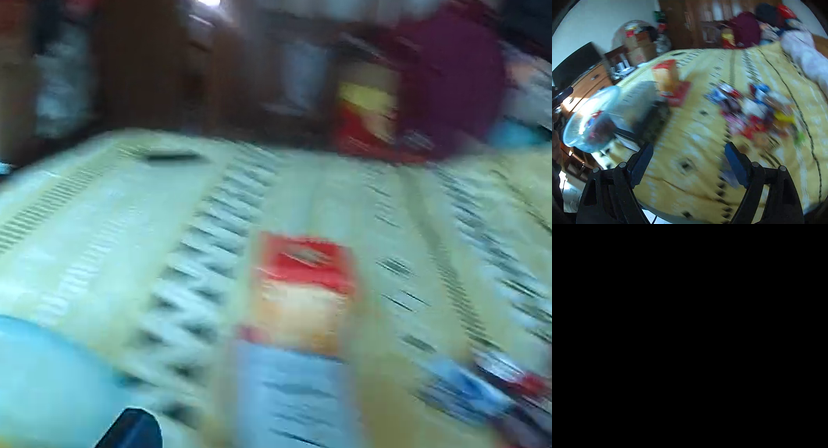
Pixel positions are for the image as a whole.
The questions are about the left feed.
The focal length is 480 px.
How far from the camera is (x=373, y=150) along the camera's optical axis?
1.763 meters

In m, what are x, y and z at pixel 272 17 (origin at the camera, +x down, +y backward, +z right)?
(-0.919, -1.999, -0.044)

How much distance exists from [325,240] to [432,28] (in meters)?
1.195

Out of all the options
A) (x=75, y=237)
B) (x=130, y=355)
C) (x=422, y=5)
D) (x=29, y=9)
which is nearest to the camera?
(x=130, y=355)

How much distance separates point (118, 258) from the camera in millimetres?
693

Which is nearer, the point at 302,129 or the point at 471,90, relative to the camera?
the point at 471,90

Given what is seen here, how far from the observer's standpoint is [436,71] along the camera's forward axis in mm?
1590

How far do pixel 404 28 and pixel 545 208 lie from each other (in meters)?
0.948

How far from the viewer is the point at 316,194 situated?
1048mm

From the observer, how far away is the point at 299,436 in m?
0.253

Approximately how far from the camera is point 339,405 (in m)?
0.286

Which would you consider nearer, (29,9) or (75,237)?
(75,237)

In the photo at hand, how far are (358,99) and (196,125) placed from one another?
0.985m

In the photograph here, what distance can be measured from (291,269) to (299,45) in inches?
71.10

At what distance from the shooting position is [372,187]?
113.3cm

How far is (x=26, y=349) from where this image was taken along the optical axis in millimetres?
314

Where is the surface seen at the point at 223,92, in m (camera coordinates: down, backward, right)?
(-0.604, -2.142, -0.250)
